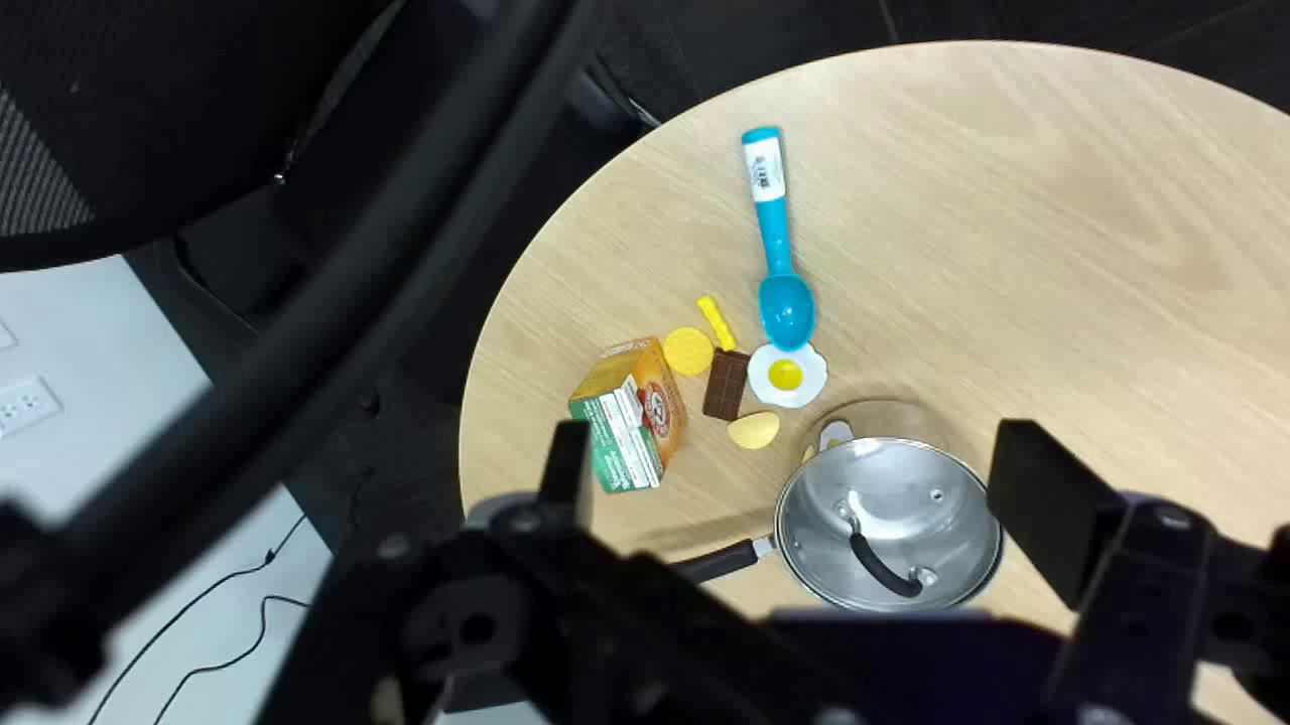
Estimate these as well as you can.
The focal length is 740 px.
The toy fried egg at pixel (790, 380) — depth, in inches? 25.9 in
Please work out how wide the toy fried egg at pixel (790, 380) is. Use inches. 2.7 in
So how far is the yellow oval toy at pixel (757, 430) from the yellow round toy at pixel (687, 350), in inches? 3.9 in
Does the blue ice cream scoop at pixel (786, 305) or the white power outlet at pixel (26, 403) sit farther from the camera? the white power outlet
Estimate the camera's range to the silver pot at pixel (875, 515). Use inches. 27.2 in
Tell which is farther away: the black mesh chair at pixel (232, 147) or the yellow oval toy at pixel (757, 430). the black mesh chair
